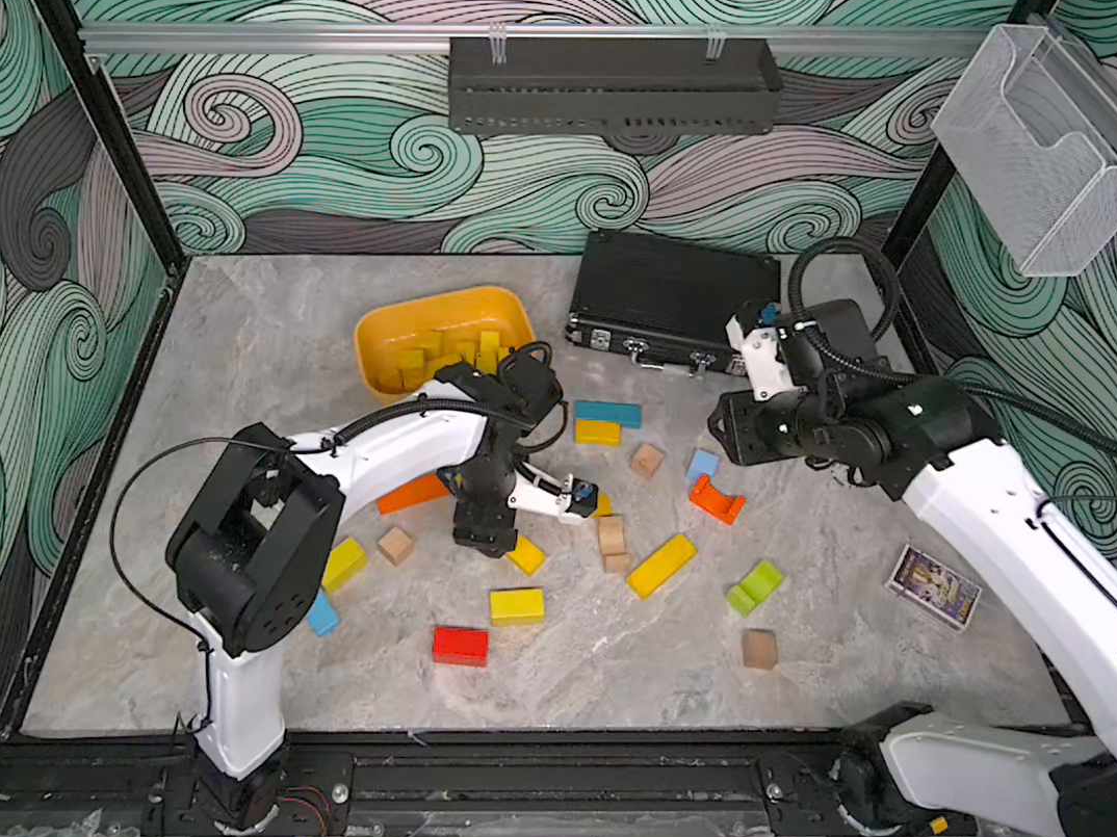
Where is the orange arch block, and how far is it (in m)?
(704, 494), 0.953 m
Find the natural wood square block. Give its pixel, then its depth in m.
(647, 460), 0.973 m
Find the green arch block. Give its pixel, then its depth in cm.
(763, 582), 86.8 cm
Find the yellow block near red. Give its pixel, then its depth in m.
(521, 607), 0.846 m
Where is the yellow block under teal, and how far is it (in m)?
(588, 434), 1.017 m
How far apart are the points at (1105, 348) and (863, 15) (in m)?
0.49
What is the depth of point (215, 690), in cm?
56.4
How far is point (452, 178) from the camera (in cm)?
116.8
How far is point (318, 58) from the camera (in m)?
1.02
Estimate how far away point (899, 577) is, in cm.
87.9
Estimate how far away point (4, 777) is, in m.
0.77
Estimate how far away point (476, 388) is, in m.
0.67
